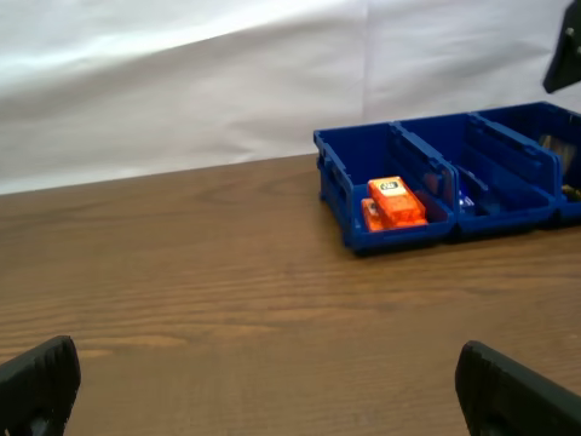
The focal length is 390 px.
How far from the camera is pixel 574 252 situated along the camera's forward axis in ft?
1.270

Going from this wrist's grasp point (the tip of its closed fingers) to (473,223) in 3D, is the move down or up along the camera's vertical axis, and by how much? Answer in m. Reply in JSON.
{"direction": "up", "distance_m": 0.031}

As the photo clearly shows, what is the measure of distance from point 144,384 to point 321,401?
0.131 metres

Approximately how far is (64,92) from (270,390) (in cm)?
49.2

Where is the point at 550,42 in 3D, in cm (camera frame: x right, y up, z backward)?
(37.7, 25.5, -60.0)

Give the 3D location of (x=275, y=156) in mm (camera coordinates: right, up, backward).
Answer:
(-25, 96, -617)

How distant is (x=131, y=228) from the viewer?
0.473 meters

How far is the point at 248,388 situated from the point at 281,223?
21.9 cm

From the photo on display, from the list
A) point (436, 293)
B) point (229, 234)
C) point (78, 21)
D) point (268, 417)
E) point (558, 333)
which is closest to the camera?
point (268, 417)

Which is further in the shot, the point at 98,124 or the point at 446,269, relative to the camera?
the point at 98,124

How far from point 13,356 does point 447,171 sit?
41.5 centimetres

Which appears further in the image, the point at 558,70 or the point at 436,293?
the point at 558,70

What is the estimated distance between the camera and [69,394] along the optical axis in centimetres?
9.3

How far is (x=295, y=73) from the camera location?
55.7 cm

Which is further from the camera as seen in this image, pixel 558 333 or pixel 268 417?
pixel 558 333

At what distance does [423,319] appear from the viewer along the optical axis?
1.070 feet

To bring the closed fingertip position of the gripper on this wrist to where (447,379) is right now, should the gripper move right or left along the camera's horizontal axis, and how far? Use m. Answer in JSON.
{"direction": "right", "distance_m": 0.115}

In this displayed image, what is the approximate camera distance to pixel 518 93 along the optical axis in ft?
2.079

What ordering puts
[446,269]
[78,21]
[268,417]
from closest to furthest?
1. [268,417]
2. [446,269]
3. [78,21]

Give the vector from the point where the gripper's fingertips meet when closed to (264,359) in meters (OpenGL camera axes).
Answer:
(-0.013, -0.072, -0.203)

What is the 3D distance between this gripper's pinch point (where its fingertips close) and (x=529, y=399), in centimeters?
5.5

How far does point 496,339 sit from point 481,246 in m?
0.121

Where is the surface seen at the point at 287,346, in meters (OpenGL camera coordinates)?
(-0.003, -0.101, -0.309)

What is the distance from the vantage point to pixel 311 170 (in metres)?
0.579

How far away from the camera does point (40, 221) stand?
503 millimetres

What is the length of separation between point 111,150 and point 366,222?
395mm

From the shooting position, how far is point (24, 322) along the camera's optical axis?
0.343 metres
